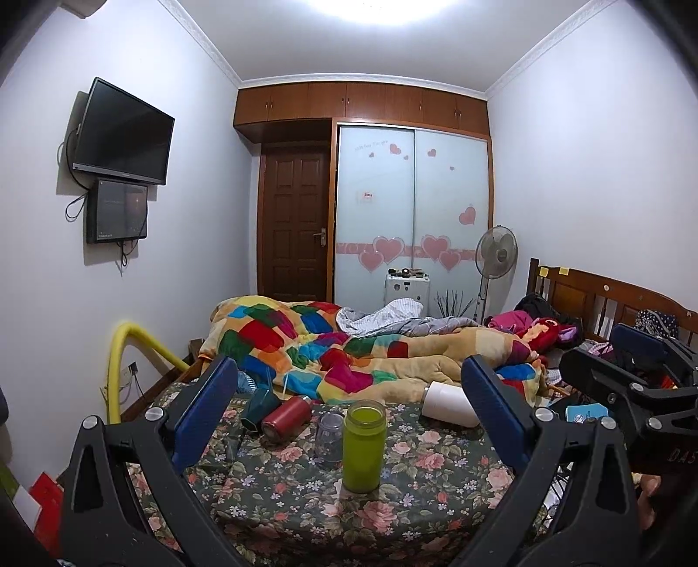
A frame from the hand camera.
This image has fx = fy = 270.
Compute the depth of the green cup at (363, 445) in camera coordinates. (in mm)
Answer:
Maybe 319 mm.
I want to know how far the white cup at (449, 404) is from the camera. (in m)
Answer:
Maybe 0.494 m.
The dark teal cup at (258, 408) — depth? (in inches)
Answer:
19.3 in, roughly.
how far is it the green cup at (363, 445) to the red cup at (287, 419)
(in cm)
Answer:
~22.1 cm
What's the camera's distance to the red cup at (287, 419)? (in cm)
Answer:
That's 47.7 cm.
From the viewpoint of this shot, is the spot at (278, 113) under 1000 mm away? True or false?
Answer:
false
